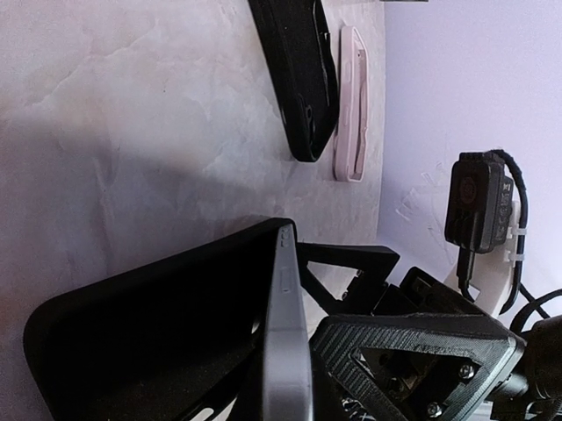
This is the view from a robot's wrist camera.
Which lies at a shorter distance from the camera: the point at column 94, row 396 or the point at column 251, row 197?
The point at column 94, row 396
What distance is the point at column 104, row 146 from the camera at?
79 millimetres
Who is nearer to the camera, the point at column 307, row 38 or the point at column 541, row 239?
The point at column 307, row 38
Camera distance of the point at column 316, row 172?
231 millimetres
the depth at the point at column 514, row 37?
426 millimetres
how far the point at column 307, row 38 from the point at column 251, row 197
113 millimetres
